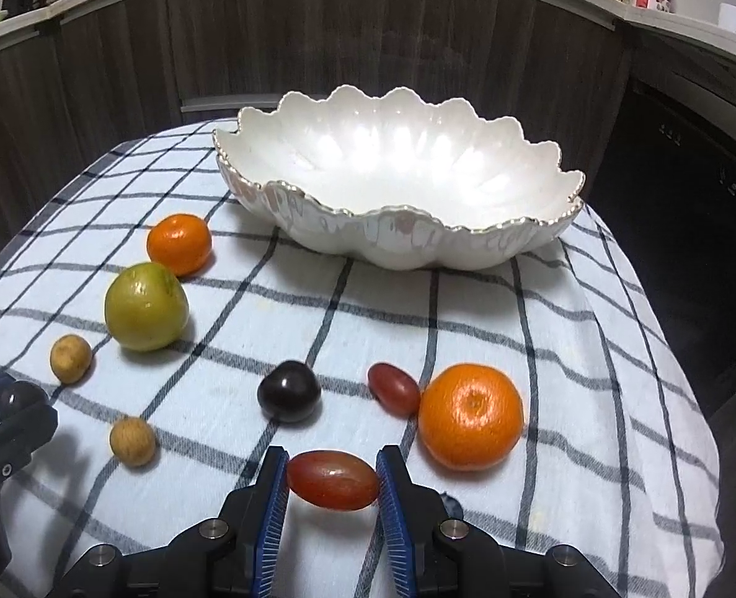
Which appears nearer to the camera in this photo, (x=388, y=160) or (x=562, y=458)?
(x=562, y=458)

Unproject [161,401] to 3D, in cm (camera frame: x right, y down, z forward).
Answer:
(-10.3, 4.9, 16.6)

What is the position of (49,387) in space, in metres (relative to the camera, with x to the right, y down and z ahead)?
(-0.182, 0.044, 0.159)

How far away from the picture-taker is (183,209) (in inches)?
11.58

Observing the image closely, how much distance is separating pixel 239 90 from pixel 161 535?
0.874 metres

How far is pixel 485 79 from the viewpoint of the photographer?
0.680 m

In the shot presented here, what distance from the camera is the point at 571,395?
18.8 cm

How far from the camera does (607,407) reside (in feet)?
0.574

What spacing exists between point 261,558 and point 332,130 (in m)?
0.378

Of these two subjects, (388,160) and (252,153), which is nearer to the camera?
(252,153)

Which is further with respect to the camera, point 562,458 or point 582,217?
point 582,217

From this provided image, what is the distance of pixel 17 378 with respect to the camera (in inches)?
6.26

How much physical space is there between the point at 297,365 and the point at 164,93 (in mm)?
901

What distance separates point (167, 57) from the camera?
0.669m

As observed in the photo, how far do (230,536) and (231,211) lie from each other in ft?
0.901

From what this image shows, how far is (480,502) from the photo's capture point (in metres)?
0.144

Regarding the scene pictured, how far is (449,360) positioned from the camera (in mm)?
202

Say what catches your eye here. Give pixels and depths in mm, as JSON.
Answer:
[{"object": "green apple", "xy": [145, 307], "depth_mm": 164}, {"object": "checked cloth", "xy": [543, 354], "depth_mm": 208}, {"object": "red grape tomato", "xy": [333, 479], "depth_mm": 98}, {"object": "white scalloped bowl", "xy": [399, 188], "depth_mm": 332}]
